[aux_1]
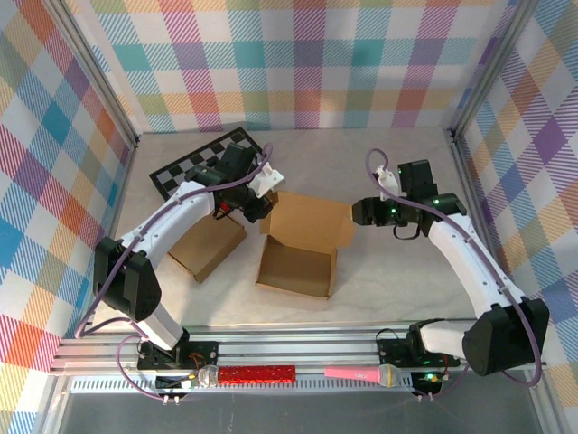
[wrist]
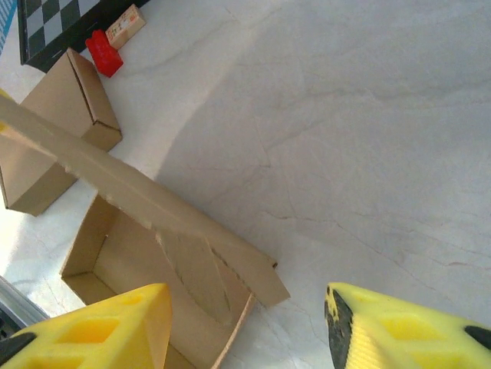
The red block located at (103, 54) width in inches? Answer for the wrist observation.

approximately 1.3 inches

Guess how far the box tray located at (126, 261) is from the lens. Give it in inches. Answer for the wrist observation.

approximately 14.0 inches

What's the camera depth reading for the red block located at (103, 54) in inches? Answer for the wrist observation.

approximately 16.4 inches

